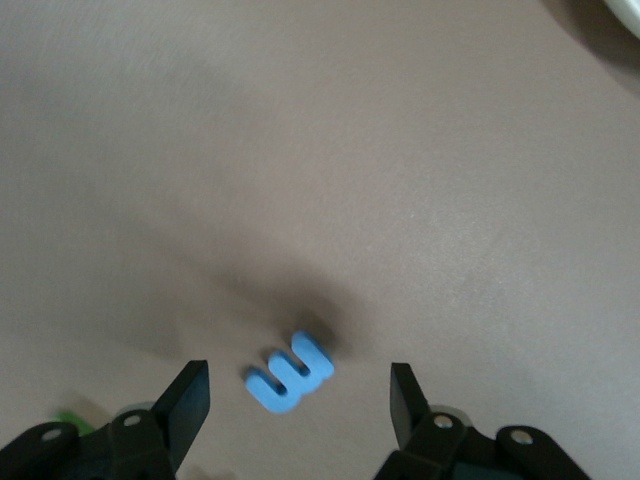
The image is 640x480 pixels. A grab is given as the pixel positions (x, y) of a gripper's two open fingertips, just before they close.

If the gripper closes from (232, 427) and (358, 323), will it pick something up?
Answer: Yes

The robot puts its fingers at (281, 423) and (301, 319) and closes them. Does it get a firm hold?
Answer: No

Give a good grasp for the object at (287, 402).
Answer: [[224, 427], [360, 316]]

